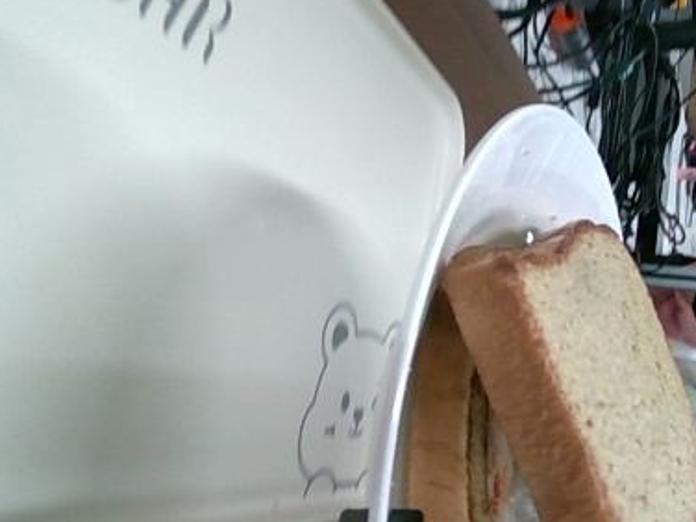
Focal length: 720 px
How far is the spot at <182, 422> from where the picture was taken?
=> Depth: 0.277 meters.
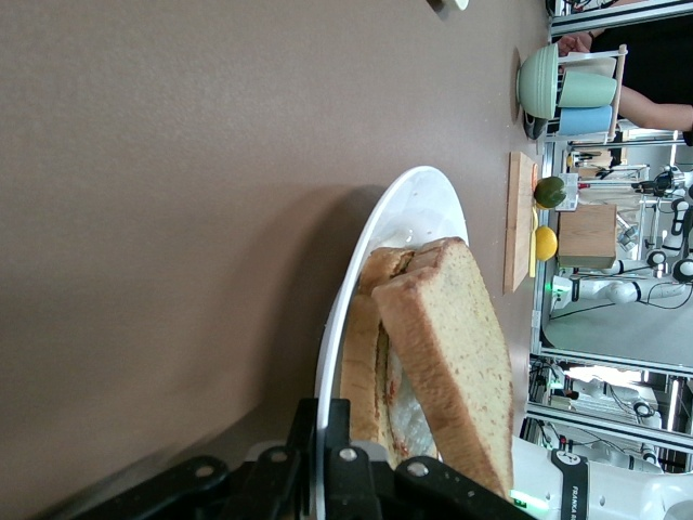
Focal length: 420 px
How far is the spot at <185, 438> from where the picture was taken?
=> Depth: 0.127 meters.
